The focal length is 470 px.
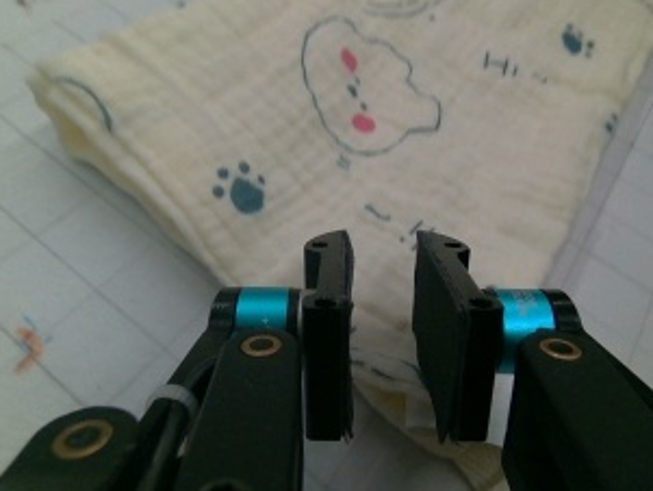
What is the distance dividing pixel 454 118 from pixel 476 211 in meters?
0.04

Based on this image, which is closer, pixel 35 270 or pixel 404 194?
pixel 35 270

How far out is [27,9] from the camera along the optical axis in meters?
0.17

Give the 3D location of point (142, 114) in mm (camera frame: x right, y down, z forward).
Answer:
(-51, -37, 132)

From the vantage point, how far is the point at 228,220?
0.11 metres

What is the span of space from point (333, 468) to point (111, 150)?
0.319ft

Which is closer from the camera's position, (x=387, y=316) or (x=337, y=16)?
(x=387, y=316)

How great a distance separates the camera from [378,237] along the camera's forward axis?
12.7 cm

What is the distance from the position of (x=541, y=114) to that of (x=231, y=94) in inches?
4.48

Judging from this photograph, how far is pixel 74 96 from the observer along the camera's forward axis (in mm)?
123

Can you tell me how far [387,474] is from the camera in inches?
4.02

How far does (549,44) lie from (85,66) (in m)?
0.18

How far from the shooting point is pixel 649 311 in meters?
0.13

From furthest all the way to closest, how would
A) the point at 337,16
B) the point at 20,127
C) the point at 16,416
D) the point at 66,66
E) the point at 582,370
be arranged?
the point at 337,16, the point at 20,127, the point at 66,66, the point at 16,416, the point at 582,370

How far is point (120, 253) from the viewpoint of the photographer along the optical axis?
0.407 feet

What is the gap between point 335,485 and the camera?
0.10 meters

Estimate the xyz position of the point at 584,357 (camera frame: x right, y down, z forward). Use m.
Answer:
(0.036, 0.016, 0.065)

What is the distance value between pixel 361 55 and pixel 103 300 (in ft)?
0.40

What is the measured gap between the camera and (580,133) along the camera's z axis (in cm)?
17.2

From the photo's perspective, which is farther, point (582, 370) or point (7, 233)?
point (7, 233)

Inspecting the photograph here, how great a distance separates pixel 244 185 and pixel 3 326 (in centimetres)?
6.5

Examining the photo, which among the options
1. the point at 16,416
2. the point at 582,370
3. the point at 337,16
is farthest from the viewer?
the point at 337,16

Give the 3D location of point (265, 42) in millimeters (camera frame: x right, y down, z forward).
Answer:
(-21, -69, 161)
